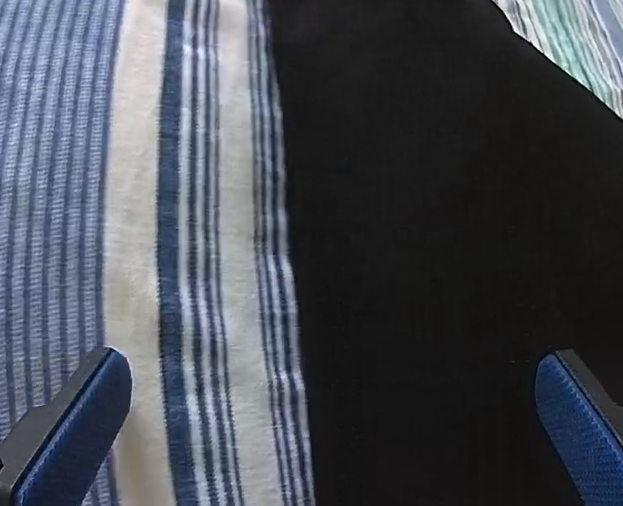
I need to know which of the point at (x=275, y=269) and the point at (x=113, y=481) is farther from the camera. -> the point at (x=275, y=269)
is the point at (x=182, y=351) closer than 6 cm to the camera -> no
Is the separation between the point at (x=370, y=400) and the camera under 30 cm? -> yes
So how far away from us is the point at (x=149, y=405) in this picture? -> ~12.7 cm
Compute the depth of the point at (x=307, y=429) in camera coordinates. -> ~14.9 cm
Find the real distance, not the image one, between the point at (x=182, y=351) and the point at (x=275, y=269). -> ~3.9 cm
